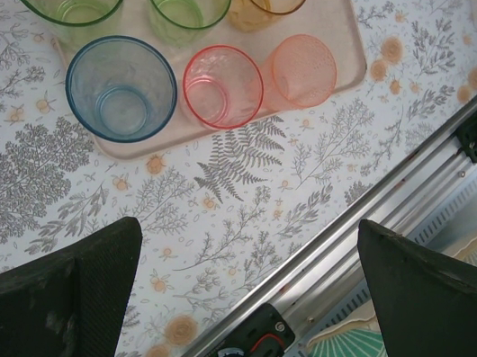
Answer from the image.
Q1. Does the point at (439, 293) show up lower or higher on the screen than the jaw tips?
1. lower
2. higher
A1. 1

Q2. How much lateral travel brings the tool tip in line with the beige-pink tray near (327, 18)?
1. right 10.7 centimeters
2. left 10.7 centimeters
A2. 1

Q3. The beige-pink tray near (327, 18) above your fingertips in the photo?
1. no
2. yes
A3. 2

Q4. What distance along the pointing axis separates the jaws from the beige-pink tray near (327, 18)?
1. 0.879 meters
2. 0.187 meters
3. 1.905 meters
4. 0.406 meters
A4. 4

